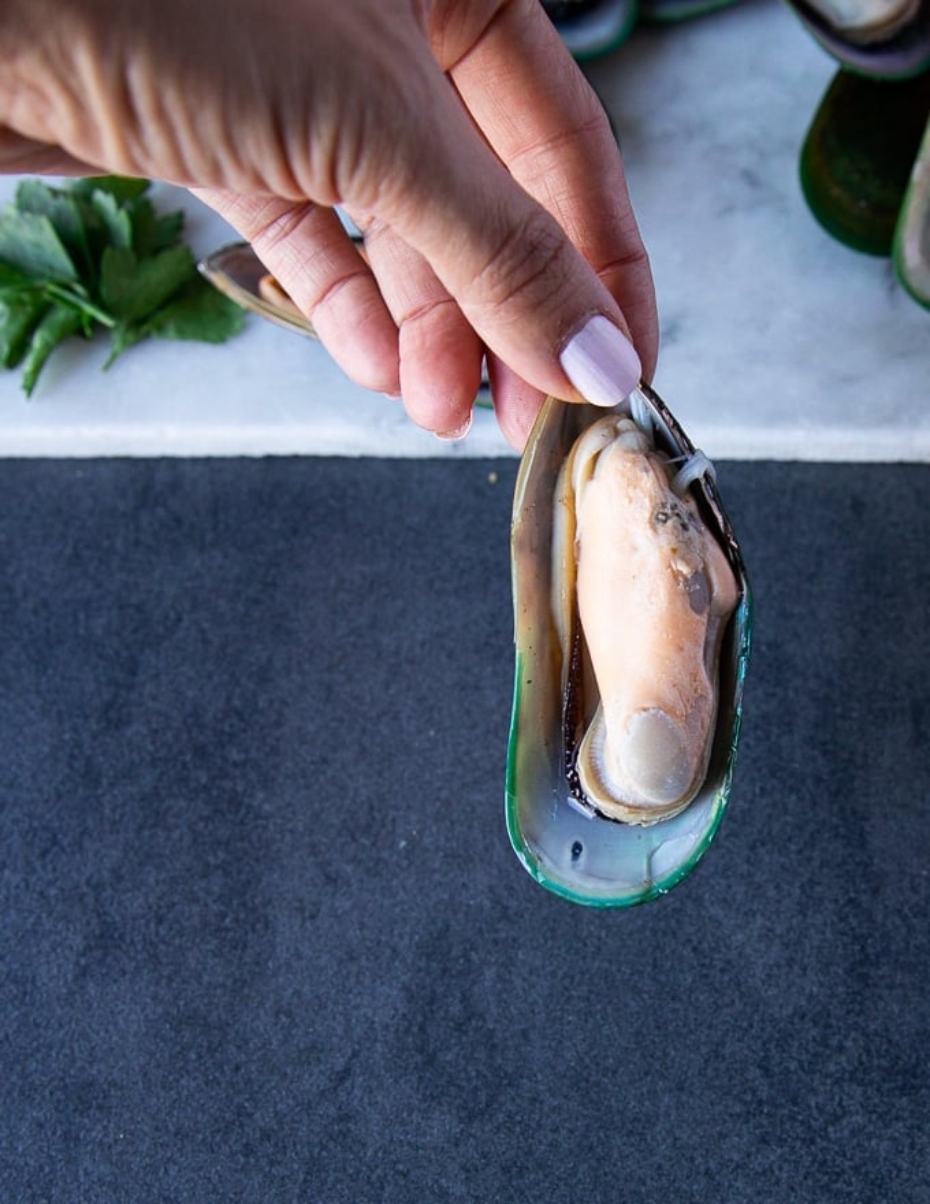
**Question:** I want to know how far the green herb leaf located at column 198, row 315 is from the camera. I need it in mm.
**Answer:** Around 449 millimeters

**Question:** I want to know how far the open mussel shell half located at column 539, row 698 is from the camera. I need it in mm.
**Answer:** Around 322 millimeters

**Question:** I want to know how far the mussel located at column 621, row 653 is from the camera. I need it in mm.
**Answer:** Around 314 millimeters

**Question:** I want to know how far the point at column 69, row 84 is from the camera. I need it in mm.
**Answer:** Around 246 millimeters

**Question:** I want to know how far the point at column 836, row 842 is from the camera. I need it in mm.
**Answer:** Around 395 millimeters

